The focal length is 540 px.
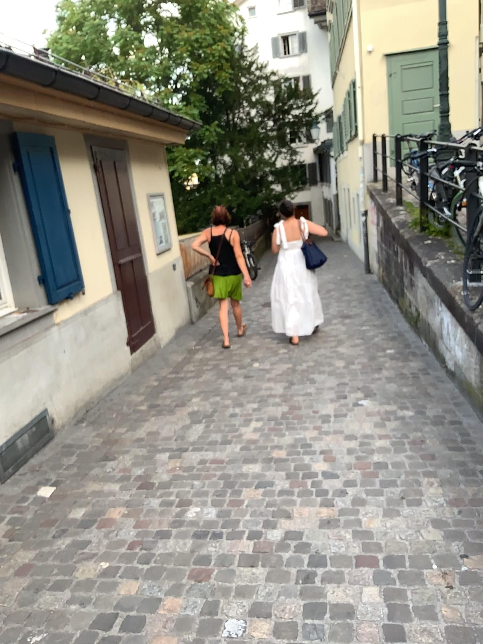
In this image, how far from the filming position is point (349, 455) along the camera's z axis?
10.8 feet

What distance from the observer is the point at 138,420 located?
430 centimetres

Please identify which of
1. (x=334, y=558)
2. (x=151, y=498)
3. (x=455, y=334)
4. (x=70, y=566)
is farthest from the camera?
(x=455, y=334)

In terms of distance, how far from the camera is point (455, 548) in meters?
2.31

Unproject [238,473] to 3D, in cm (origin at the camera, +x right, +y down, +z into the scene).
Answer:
(-2, 91, 322)

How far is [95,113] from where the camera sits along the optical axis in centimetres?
447

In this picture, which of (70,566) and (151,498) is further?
(151,498)

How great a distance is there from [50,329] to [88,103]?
1818 millimetres

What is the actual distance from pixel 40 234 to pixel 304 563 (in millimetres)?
3016

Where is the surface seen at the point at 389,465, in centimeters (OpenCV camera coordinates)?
(84, 83, 309)

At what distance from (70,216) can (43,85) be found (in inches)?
45.6

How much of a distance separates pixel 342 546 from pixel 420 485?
67 centimetres

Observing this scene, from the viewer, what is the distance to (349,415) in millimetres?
3928

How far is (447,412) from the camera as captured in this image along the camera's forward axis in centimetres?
376

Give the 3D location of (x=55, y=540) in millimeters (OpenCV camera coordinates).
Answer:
(-930, 1097, 2691)

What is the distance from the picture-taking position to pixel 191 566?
2383mm

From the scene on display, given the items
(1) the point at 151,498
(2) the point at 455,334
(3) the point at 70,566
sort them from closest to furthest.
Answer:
(3) the point at 70,566
(1) the point at 151,498
(2) the point at 455,334

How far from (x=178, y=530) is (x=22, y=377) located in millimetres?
1684

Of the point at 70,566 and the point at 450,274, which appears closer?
the point at 70,566

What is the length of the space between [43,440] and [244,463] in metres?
1.49

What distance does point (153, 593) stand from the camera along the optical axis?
2.22 meters

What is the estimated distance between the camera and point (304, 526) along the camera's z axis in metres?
2.59
